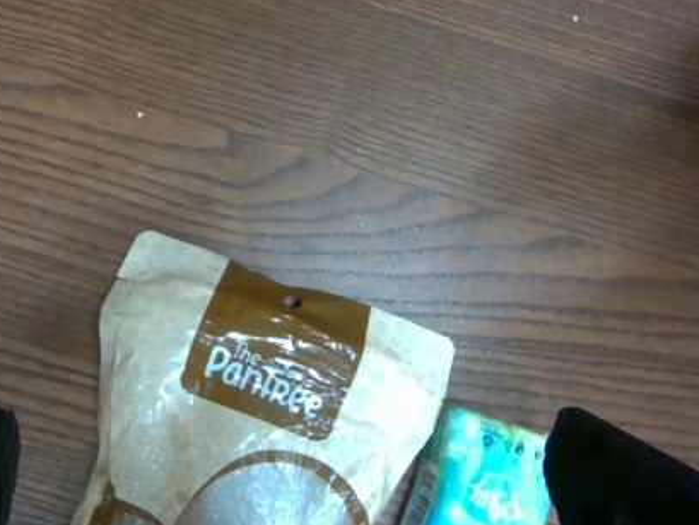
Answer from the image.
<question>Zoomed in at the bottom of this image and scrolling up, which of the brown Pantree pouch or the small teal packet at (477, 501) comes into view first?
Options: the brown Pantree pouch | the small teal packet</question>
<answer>the small teal packet</answer>
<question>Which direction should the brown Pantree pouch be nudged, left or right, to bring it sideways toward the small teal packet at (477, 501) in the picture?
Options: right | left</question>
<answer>right</answer>
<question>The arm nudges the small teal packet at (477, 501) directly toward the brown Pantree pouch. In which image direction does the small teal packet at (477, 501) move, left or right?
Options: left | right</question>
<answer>left</answer>
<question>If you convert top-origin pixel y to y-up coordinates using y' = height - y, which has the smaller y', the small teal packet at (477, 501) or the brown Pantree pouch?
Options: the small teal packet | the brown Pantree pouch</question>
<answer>the small teal packet</answer>
